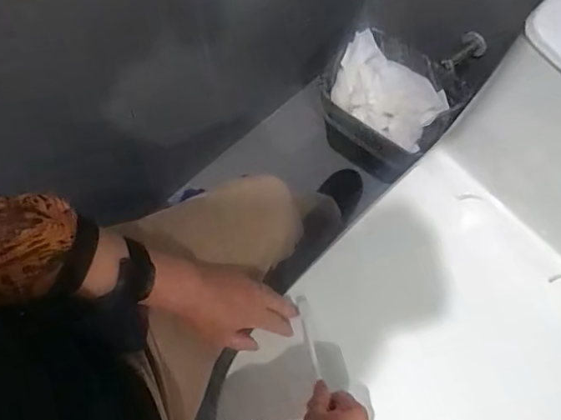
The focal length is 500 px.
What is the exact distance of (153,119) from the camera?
0.78m

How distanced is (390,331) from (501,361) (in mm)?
131

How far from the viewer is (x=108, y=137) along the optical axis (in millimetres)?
744

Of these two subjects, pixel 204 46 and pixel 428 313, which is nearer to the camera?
pixel 428 313

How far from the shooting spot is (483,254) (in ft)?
2.13

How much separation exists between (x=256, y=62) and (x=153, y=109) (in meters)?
0.19

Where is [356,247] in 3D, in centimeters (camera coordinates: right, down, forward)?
(10.1, 5.0, 66.2)

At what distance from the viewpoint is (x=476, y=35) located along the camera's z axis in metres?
0.90

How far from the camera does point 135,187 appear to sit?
0.85 metres

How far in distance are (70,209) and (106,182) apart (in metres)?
0.43

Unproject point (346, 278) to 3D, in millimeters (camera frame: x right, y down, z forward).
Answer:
(87, 91, 657)

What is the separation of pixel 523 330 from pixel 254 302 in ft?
1.10

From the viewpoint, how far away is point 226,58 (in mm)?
780

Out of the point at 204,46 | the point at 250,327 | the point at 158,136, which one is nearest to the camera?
the point at 250,327

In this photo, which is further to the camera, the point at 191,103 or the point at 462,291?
the point at 191,103

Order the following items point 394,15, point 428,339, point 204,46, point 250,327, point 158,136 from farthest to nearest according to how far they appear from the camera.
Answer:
point 394,15 > point 158,136 > point 204,46 > point 428,339 > point 250,327

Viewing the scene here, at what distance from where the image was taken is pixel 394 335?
2.075 ft

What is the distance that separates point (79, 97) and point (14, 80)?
83mm

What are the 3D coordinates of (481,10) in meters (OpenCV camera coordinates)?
(0.349, -0.348, 0.880)

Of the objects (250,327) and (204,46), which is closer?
(250,327)

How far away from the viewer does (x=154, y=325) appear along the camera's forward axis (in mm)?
467

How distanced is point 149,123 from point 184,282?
37.1 centimetres

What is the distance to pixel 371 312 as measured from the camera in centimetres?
64.5
